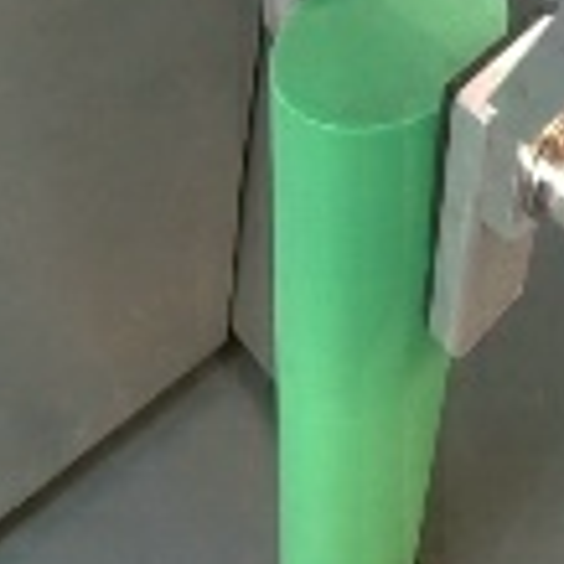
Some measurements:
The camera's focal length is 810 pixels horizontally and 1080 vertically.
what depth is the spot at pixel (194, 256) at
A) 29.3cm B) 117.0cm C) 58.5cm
A)
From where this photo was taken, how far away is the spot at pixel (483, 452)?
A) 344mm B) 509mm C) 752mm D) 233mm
D)
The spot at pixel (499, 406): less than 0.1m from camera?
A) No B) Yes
A)
